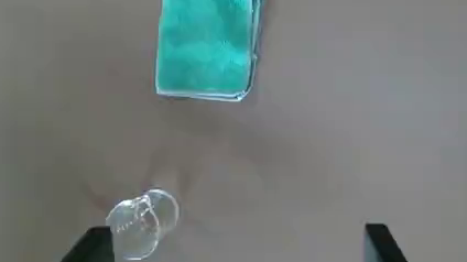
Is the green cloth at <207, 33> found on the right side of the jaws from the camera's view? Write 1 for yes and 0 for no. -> 0
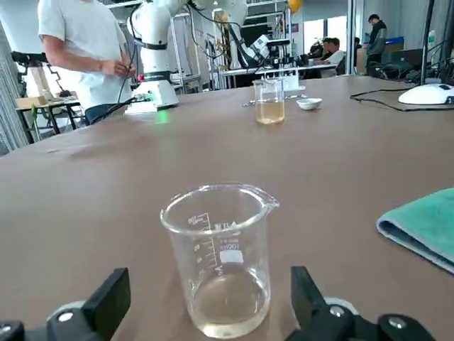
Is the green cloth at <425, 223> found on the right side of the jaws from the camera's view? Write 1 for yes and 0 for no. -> 1
